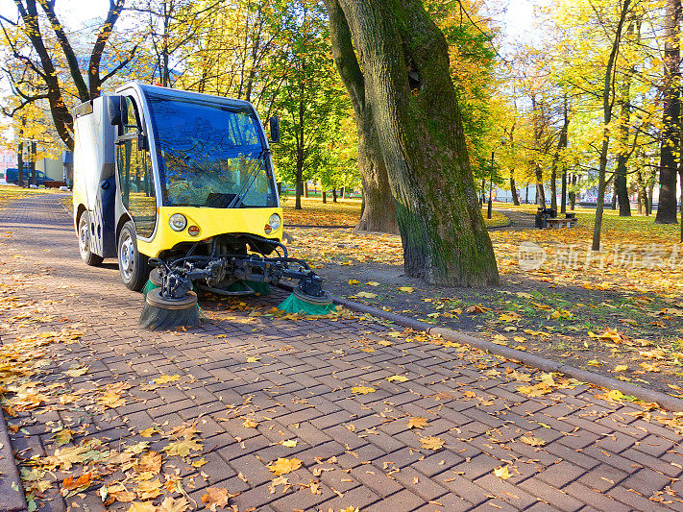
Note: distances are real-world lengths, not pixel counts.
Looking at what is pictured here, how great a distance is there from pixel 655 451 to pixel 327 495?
7.48 ft

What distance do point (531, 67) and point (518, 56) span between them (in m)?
3.65

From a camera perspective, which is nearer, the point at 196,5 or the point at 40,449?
the point at 40,449

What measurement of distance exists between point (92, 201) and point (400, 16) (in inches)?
244

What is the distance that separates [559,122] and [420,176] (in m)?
32.4

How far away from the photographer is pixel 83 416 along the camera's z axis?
3.92 metres

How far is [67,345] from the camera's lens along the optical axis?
5.52 metres

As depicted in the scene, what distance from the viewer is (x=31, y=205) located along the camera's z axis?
27.8 m

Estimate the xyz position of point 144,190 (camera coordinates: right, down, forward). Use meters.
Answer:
(-2.76, -0.92, 7.61)

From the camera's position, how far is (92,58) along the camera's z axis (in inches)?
821

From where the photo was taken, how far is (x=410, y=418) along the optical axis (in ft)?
13.2

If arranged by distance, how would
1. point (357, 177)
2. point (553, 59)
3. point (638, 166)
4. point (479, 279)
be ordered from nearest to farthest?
1. point (479, 279)
2. point (553, 59)
3. point (638, 166)
4. point (357, 177)

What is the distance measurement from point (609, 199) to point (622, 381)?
7669cm

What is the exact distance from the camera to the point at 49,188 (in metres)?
54.9

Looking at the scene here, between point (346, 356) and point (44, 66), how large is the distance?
2035 cm

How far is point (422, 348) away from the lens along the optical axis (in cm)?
587

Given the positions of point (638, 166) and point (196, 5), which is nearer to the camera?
point (196, 5)

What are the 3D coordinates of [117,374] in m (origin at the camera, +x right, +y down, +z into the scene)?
(-1.97, 1.04, 4.79)

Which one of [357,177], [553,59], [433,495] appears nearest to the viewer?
[433,495]

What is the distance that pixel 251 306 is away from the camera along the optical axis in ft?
24.9

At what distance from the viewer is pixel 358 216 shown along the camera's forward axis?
2848 cm

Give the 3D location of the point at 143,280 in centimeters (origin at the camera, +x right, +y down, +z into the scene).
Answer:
(-293, 37, 805)
